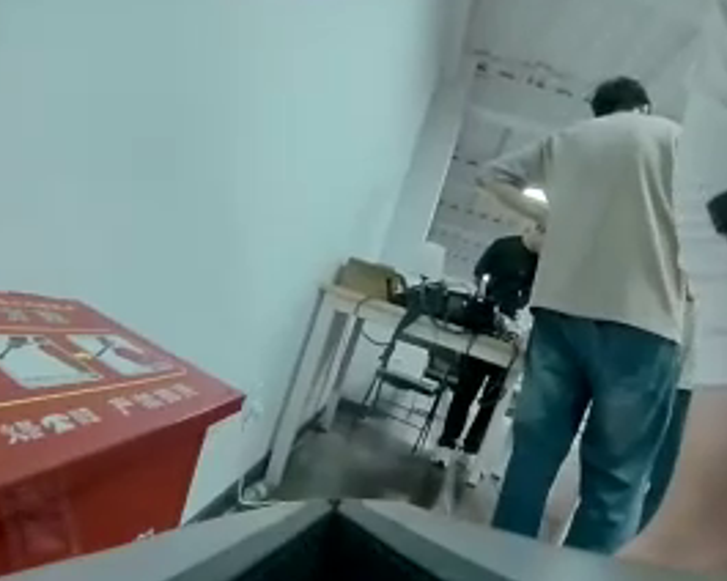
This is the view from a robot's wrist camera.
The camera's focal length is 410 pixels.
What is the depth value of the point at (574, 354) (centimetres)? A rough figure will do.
92
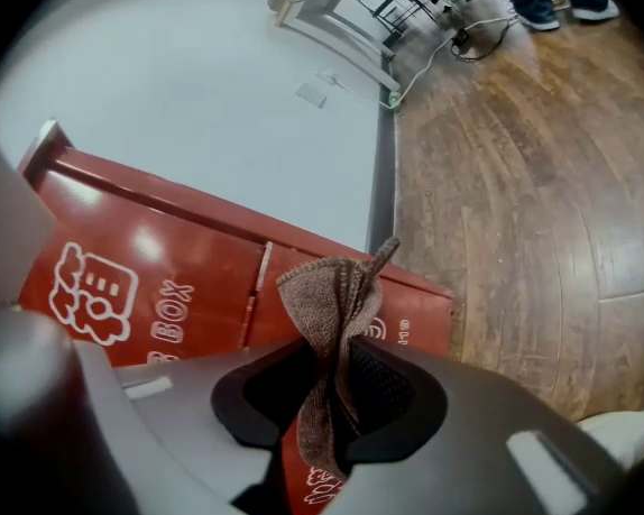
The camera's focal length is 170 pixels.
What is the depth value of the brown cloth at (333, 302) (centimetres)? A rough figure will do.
10
